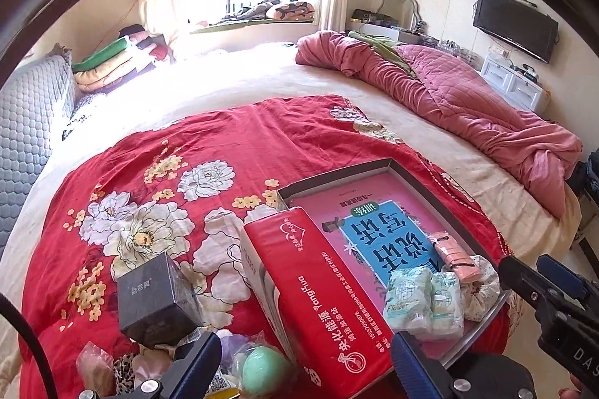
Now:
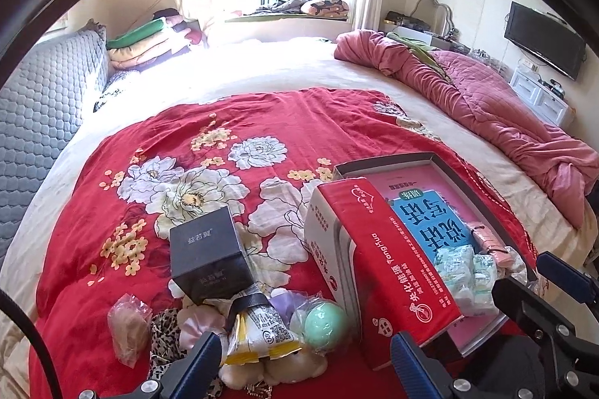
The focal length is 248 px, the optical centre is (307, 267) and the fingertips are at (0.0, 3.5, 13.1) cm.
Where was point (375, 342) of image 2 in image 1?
[313, 387]
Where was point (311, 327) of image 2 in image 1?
[246, 374]
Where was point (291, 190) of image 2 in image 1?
[234, 221]
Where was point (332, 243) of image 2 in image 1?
[261, 288]
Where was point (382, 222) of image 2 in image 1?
[312, 261]
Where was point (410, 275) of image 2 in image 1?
[340, 321]
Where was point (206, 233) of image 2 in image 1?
[146, 284]
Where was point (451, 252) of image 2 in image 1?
[405, 275]
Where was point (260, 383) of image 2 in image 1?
out of view
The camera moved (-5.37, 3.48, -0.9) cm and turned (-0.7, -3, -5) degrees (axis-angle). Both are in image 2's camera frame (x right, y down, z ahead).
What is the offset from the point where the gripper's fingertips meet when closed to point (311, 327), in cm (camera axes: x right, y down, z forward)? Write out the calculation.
In image 1: (246, 374)
Lens distortion: too large to triangulate
Estimated depth ≈ 20.8 cm
Right of the camera = (x - centre x) · depth / focal length = (311 - 307) · 20.8 / 248 = 0.3 cm
Down from the camera = (y - centre y) · depth / focal length = (327 - 267) · 20.8 / 248 = 5.0 cm
Offset = (right, down, depth) - fingertips = (0.3, 5.0, 20.8) - (0.0, 3.5, 13.1) = (0.3, 1.5, 7.7) cm
Between the fingers? no
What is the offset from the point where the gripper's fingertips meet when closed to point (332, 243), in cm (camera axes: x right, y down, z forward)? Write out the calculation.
In image 1: (261, 288)
Lens distortion: small
Corrected for the turn = (261, 288) rotated by (0.7, 3, 5) degrees = (273, 281)
Shift in x = 273 - 332 = -59 px
Pixels from centre = 273 - 307 = -34 px
Depth = (focal length · move right - pixels from centre · move ahead) / shift = (248 · (-5.37) - (-34) · (-0.9)) / (-59) = (-1331.76 - 30.6) / (-59) = -1362.36 / (-59) = 23.1 cm
Right of the camera = (x - centre x) · depth / focal length = (332 - 307) · 23.1 / 248 = 2.3 cm
Down from the camera = (y - centre y) · depth / focal length = (243 - 267) · 23.1 / 248 = -2.2 cm
Offset = (right, down, depth) - fingertips = (2.3, -2.2, 23.1) - (0.0, 3.5, 13.1) = (2.3, -5.7, 10.0) cm
Between the fingers? no
